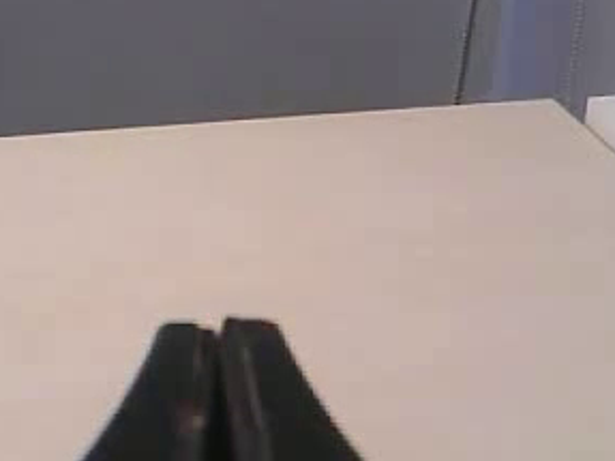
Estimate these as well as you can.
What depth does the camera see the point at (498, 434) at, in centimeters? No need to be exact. approx. 47 cm
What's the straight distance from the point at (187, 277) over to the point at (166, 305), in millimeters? approx. 27 mm
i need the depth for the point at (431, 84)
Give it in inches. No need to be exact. approx. 43 in
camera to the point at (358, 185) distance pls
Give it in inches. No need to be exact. approx. 26 in
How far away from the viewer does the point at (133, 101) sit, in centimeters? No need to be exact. approx. 101 cm
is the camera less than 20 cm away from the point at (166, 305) no
